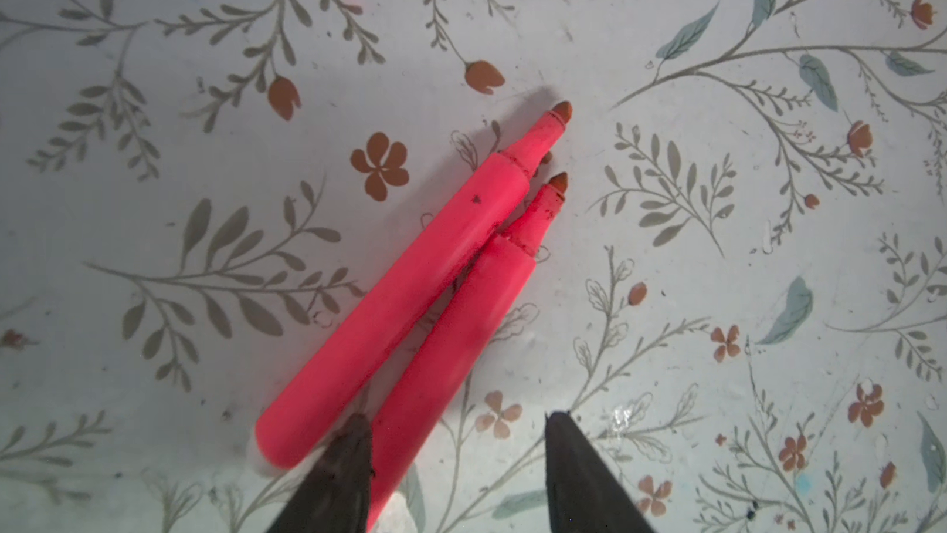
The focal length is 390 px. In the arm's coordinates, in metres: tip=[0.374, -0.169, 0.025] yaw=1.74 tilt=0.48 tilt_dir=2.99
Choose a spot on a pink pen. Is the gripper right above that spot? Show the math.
Pink pen: pixel (427, 386)
Going straight down, the gripper lands at: (451, 408)
Gap right in the picture ≈ -0.007 m
Gap up in the picture ≈ 0.007 m
Picture right, in the arm's axes = (cos(yaw), sin(yaw)) = (cos(1.74), sin(1.74)) = (-0.168, 0.986)
Picture up, in the arm's axes = (-sin(yaw), cos(yaw)) = (-0.986, -0.168)
Move = gap right * picture right + gap up * picture up = -0.007 * (-0.168, 0.986) + 0.007 * (-0.986, -0.168) = (-0.006, -0.008) m
New position = tip + move = (0.374, -0.169) + (-0.006, -0.008) = (0.368, -0.177) m
Distance to move = sqrt((-0.006)^2 + (-0.008)^2) = 0.010 m
Lined up (within 0.02 m)? 0.010 < 0.02, so yes
